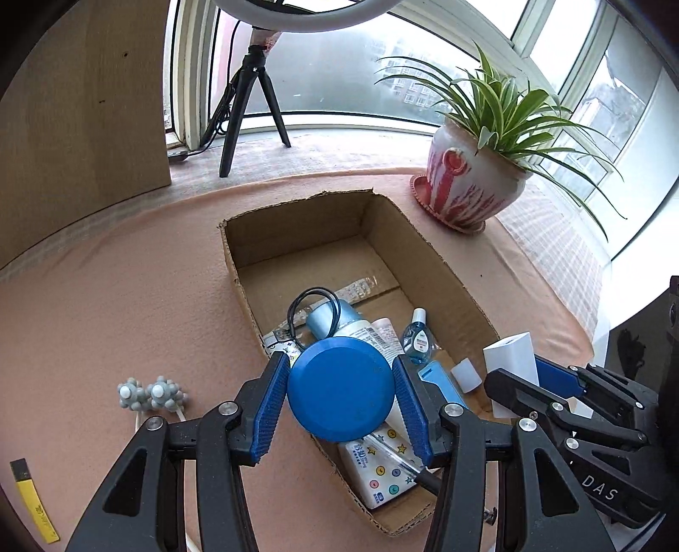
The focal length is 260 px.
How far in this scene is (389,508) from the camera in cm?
13.7

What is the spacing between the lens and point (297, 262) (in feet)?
0.86

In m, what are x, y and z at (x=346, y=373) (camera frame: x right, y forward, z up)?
(0.003, 0.112, -0.037)

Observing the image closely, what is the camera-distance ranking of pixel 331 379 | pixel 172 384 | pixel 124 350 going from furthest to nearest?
pixel 124 350, pixel 172 384, pixel 331 379

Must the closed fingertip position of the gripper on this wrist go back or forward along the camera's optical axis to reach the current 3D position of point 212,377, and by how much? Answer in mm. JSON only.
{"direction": "forward", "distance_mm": 54}

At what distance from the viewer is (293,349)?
0.19 metres

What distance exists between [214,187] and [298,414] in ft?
1.04

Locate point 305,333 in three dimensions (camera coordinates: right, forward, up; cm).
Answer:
(-3.1, 22.3, -3.8)

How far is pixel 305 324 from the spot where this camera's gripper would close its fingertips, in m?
0.10

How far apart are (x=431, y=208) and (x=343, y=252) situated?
205mm

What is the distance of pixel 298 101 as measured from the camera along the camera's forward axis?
0.43m

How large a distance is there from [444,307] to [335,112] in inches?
19.89

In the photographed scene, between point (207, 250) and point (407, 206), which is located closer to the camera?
point (207, 250)

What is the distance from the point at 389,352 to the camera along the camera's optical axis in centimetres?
18.8

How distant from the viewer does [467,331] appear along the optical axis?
0.22 meters

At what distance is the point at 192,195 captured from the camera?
0.29 m

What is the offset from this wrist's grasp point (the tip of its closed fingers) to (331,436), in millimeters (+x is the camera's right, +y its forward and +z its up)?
(-4, -28, -30)

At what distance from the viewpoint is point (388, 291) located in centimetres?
27.1

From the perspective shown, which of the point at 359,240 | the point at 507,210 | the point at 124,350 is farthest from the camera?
the point at 507,210

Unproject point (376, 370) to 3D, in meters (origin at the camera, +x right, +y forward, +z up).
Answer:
(0.016, 0.113, -0.037)

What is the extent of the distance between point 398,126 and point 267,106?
352mm

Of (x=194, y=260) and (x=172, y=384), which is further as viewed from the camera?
(x=194, y=260)

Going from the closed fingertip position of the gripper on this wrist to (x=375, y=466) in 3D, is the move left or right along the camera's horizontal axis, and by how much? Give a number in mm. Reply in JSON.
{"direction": "right", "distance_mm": 23}

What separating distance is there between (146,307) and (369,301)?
0.22 metres

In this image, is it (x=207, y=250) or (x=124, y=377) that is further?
(x=207, y=250)

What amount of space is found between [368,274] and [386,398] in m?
0.18

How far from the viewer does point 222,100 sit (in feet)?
0.95
